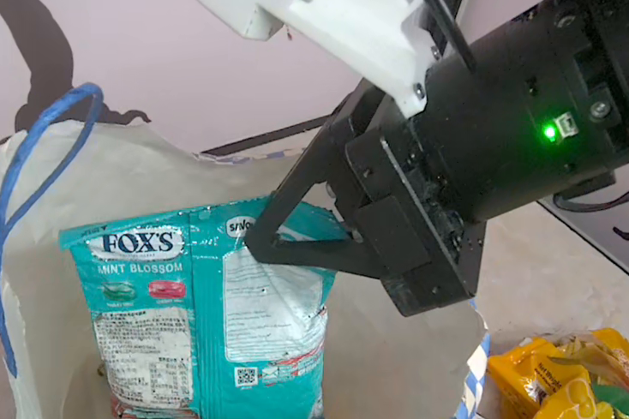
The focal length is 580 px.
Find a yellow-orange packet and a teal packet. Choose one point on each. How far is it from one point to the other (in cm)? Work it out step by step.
Yellow-orange packet: pixel (584, 410), depth ≈ 48.2 cm
Teal packet: pixel (207, 325), depth ≈ 30.3 cm
Offset across the image ≈ 31.8 cm
Depth offset = 48.2 - 30.3 = 17.9 cm
Straight-line distance = sqrt(offset across the image^2 + depth offset^2) = sqrt(31.8^2 + 17.9^2) = 36.5 cm
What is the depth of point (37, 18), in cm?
61.6
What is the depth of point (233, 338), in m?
0.307
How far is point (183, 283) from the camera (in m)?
0.288
